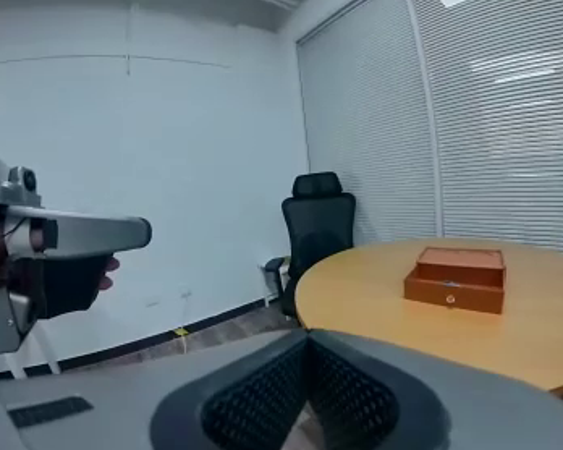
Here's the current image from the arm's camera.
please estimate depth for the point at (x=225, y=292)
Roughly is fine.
2.0 metres.
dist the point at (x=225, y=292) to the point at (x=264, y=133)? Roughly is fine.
1.4 metres.
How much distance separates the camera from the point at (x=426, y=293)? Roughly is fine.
0.5 metres.
